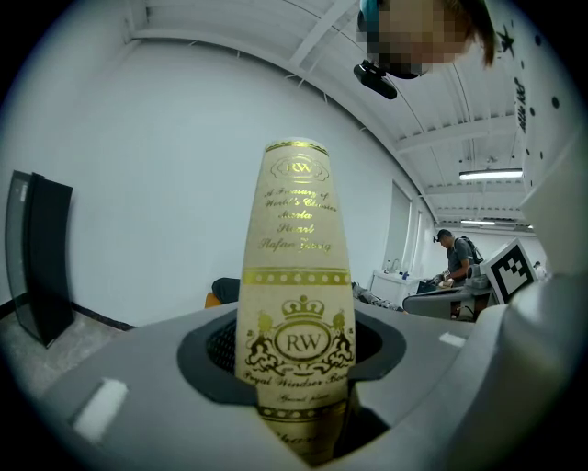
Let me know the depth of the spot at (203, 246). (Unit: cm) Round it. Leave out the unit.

83

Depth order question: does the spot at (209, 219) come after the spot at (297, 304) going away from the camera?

yes

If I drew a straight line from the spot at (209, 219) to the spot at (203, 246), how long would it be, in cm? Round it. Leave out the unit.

19

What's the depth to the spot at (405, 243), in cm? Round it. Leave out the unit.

249

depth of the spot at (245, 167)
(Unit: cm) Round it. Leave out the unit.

94

